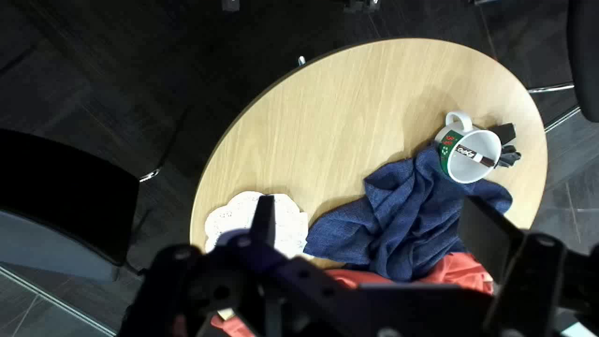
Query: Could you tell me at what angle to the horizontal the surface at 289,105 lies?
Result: 0 degrees
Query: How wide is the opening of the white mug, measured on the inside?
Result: 108 millimeters
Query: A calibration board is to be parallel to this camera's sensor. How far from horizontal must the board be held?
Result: 30 degrees
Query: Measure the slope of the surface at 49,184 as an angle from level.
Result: 88 degrees
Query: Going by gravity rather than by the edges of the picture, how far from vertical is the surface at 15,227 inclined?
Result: 68 degrees
